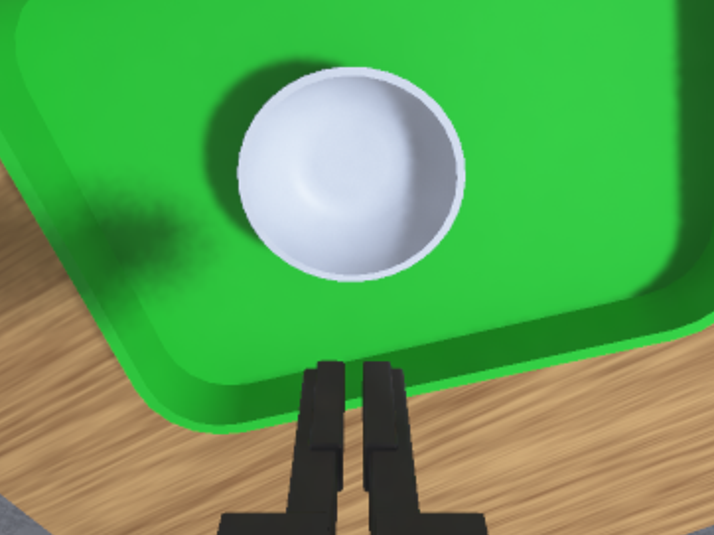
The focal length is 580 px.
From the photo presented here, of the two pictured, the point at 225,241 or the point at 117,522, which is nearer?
the point at 225,241

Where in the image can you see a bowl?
(352, 174)

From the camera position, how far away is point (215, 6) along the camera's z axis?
211 mm

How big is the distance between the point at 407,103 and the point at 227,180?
8.3 centimetres

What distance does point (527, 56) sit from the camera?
0.723 feet

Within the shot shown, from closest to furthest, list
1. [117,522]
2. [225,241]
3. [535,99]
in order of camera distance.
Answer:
[535,99] < [225,241] < [117,522]

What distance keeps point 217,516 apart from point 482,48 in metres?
0.300

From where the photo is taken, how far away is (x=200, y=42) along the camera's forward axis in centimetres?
21.7

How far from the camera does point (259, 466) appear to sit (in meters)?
0.332

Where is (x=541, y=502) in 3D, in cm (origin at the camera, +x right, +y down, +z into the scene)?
(11.1, 14.1, 34.9)

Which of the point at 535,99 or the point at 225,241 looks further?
the point at 225,241

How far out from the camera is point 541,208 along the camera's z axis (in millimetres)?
252

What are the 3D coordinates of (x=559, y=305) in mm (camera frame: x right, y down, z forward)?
(97, 18, 277)

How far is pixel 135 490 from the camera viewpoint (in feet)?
1.118

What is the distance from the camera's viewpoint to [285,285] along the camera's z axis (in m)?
0.270

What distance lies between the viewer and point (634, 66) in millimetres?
223

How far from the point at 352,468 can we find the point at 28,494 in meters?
0.190

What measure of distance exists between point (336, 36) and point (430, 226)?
82 millimetres
